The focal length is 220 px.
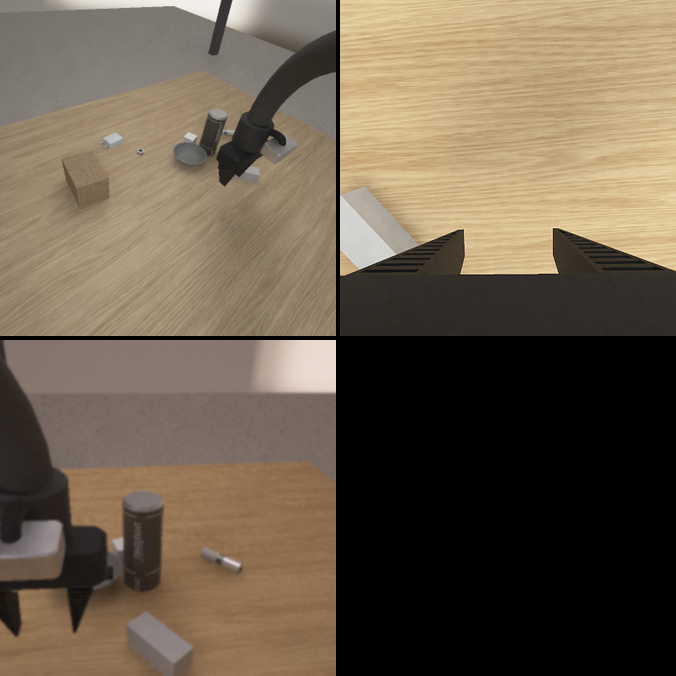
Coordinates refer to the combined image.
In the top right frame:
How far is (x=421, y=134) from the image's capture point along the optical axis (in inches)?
7.40

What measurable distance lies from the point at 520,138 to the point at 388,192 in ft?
0.416

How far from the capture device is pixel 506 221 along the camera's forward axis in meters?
0.199

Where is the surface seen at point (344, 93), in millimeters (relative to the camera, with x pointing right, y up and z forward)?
(-138, 63, 182)

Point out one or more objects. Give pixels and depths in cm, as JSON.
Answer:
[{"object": "block", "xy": [363, 228], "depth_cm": 16.6}]

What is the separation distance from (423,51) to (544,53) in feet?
0.326

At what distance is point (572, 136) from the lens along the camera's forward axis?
19.1 centimetres

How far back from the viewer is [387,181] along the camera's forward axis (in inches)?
7.58

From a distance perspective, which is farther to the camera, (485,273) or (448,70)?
(485,273)

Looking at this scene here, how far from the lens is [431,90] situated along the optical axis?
184 millimetres

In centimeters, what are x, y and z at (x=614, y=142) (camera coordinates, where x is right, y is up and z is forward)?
(9.0, 2.2, 19.3)

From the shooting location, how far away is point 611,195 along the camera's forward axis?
19.8cm

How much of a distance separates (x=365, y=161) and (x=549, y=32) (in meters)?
0.190

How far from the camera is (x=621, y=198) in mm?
199

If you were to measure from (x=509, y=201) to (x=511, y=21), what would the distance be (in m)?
0.149

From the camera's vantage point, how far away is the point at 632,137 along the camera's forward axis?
0.192 m
